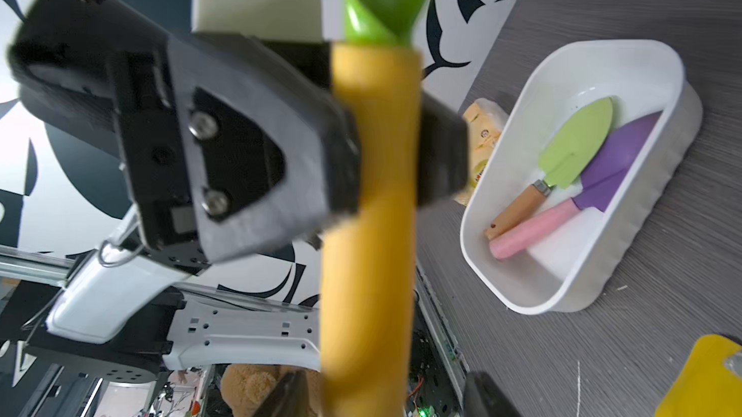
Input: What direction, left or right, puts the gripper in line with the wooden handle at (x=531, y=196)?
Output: Pretty sure it's right.
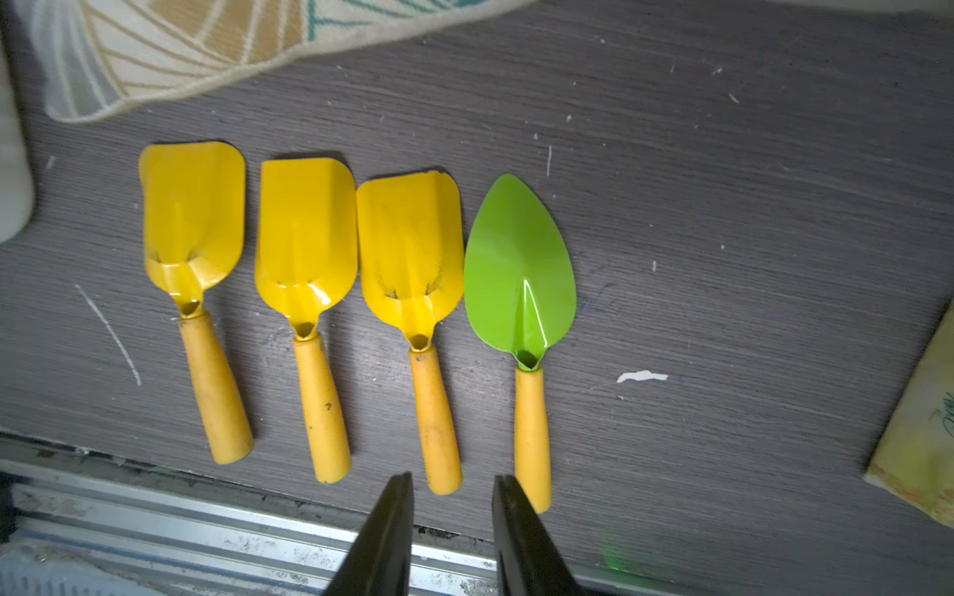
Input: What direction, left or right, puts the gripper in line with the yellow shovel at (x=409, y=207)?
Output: Pretty sure it's left.
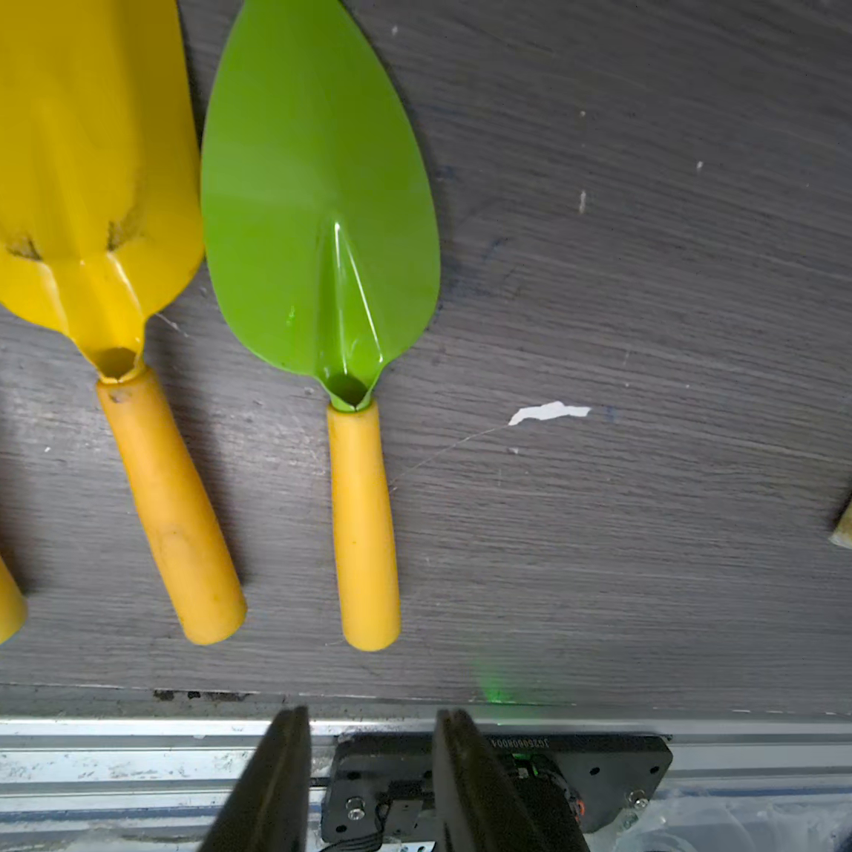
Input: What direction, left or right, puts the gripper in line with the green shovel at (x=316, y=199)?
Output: Pretty sure it's left.
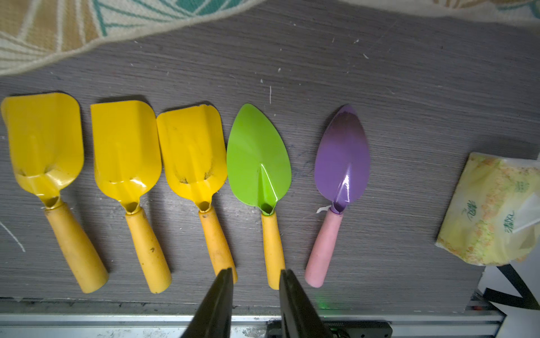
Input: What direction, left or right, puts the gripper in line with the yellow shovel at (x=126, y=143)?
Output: Pretty sure it's left.
